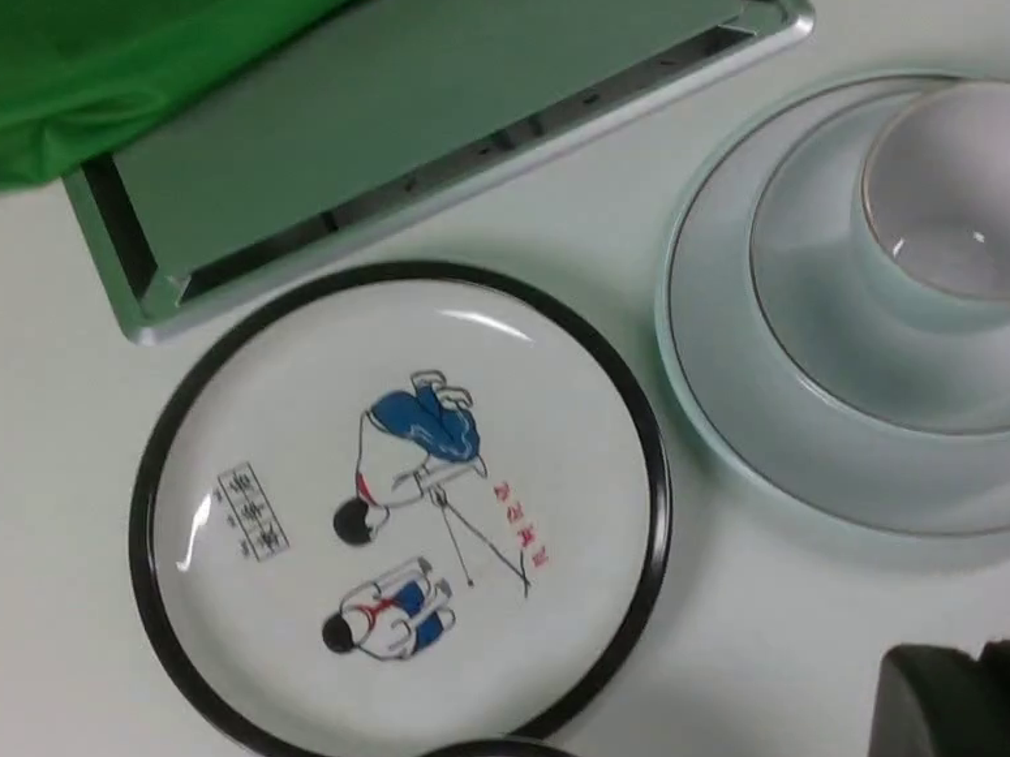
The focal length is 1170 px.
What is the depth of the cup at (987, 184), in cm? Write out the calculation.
Real size ≈ 7.1 cm
Edge pixels: (980, 316), (994, 81)
Apparent size = √((994 − 980)² + (316 − 81)²) = 235 px
Depth = focal length × real size / apparent size = 1170 × 7.1 / 235 = 35.3 cm
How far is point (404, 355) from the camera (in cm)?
43.4
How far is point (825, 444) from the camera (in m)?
0.406
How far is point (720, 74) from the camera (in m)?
0.462
